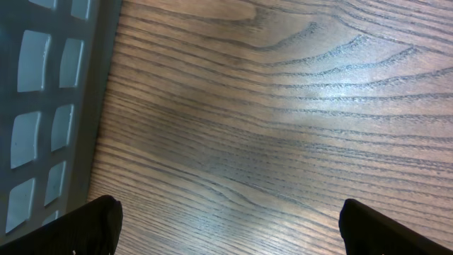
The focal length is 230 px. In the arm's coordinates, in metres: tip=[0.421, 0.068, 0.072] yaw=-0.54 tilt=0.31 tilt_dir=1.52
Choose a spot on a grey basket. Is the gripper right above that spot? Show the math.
Grey basket: pixel (57, 32)
Spot straight below the gripper: (242, 155)
Error right in the picture ~ -0.080 m
Error up in the picture ~ 0.075 m
Picture right, in the arm's axes = (cos(yaw), sin(yaw)) = (cos(-0.54), sin(-0.54)) = (0.858, -0.514)
Picture up, in the arm's axes = (-sin(yaw), cos(yaw)) = (0.514, 0.858)
Move = error right * picture right + error up * picture up = -0.080 * (0.858, -0.514) + 0.075 * (0.514, 0.858) = (-0.030, 0.105) m
Target = tip + move = (0.421, 0.068) + (-0.030, 0.105) = (0.391, 0.173) m
Length of the move = sqrt((-0.030)**2 + 0.105**2) = 0.109 m
Lined up (within 0.02 m)? 0.109 >= 0.02, so no
